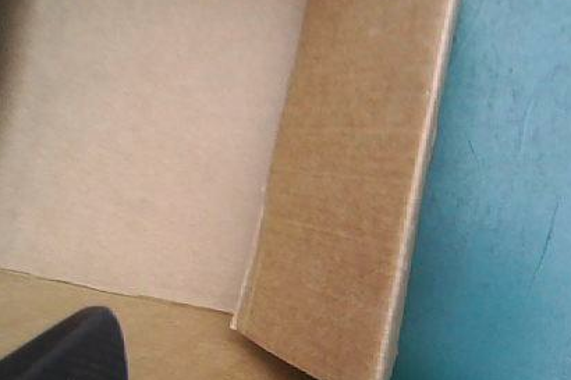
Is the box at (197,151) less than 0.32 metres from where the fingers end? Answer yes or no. yes
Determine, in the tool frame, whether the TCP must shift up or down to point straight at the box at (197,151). down
